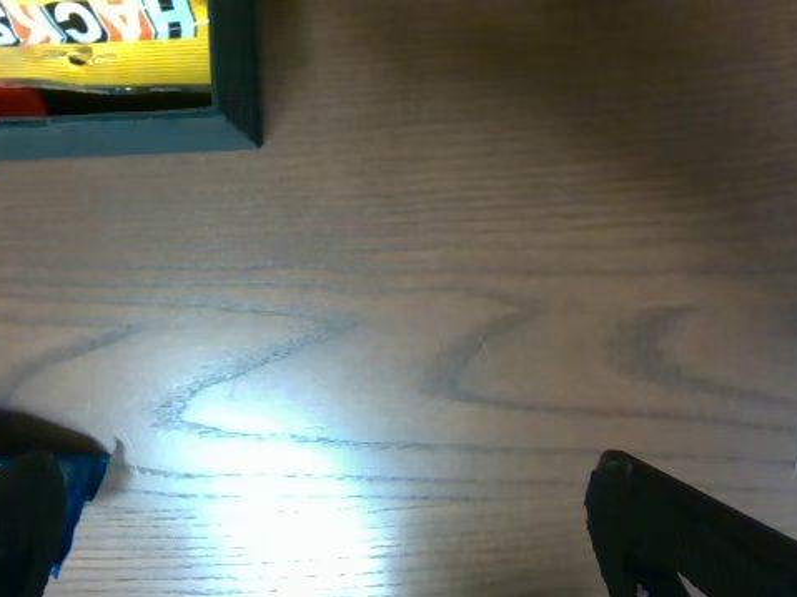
vertical aim offset for the yellow packet, gripper frame = 2.9 inches up
approach-axis distance from the gripper tips to the yellow packet = 6.2 inches
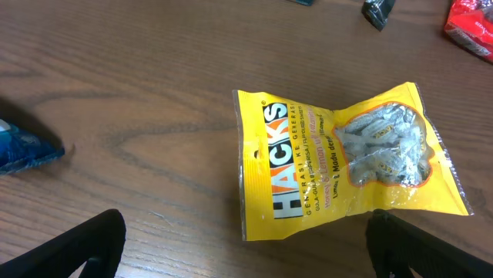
vertical aim offset for the red packet at (470, 22), gripper frame = 2.9 inches up
approach-axis distance from the gripper tips to the blue Oreo pack at (26, 151) = 3.5 inches
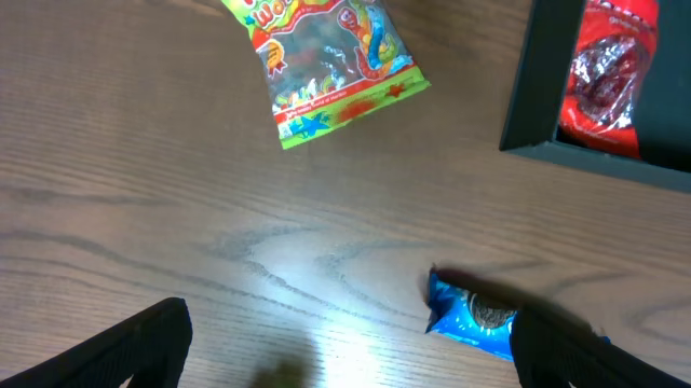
vertical aim offset for the blue Oreo pack, gripper frame = 6.2 inches down
approach-axis distance from the gripper tips to the blue Oreo pack = 5.8 inches
